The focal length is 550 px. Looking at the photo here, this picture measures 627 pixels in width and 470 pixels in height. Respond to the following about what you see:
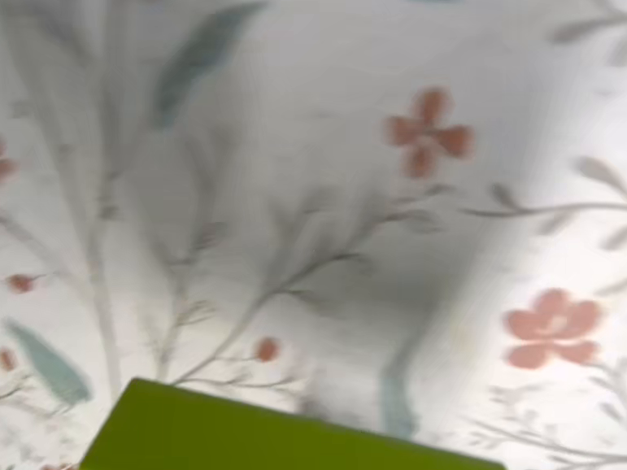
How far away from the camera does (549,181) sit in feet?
0.336

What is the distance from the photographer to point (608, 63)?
9.3 centimetres

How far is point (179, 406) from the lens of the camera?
0.088 m

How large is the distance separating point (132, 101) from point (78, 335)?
69 millimetres

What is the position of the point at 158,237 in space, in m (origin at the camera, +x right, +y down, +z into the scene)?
(-0.037, 0.001, 0.130)

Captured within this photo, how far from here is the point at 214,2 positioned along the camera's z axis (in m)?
0.105

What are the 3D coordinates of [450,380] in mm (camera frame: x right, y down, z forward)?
(31, 32, 125)

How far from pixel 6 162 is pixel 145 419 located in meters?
0.080

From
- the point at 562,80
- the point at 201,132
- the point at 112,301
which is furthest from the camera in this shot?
the point at 112,301

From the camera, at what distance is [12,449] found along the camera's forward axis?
0.599 feet

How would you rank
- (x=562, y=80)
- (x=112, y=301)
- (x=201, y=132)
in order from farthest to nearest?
(x=112, y=301) → (x=201, y=132) → (x=562, y=80)

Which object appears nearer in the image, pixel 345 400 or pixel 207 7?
pixel 207 7

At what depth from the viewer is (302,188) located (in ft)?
0.378

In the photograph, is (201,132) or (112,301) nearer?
(201,132)

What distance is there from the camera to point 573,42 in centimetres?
9.3

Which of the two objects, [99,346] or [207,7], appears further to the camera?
[99,346]

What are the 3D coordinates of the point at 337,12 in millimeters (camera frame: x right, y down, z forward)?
(4, -36, 100)

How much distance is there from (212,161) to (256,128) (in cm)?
1.3

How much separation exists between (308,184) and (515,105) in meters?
0.041

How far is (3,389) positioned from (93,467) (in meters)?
0.115

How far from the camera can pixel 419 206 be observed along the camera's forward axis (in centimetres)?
11.0

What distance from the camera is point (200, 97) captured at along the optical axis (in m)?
0.113

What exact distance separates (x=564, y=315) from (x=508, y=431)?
3.2 cm
